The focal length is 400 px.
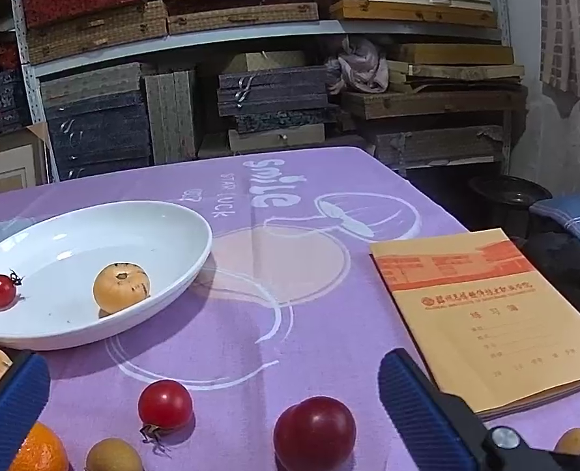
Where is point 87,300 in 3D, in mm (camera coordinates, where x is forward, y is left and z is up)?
(312, 174, -57)

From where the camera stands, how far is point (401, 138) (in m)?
1.389

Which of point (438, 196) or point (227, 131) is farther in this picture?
point (438, 196)

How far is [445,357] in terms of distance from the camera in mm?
242

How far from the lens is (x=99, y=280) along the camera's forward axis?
0.919ft

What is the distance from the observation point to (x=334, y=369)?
0.249 m

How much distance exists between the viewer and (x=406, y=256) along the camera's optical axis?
362 millimetres

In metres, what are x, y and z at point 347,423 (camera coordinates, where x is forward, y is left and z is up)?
(0.171, -0.030, -0.086)

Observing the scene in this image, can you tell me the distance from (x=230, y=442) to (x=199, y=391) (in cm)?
4.5

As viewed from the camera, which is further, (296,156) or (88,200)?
(296,156)

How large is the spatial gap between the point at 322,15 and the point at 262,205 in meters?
1.118

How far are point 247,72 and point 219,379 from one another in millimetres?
1293

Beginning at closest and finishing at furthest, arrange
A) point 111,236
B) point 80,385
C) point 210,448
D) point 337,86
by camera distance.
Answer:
point 210,448, point 80,385, point 111,236, point 337,86

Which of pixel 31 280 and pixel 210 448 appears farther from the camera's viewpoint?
pixel 31 280

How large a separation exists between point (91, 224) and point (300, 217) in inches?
9.78

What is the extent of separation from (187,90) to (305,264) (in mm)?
1182

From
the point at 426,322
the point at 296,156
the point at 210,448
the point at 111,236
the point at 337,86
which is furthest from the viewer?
the point at 337,86

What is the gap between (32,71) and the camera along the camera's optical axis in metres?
1.174

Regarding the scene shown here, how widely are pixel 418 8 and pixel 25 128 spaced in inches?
59.56

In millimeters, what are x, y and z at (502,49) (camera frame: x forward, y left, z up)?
(1333, -894, 734)

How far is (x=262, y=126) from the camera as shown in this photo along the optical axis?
1396 millimetres

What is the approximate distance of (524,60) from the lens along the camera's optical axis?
1.376 meters

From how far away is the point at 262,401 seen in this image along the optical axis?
225 millimetres
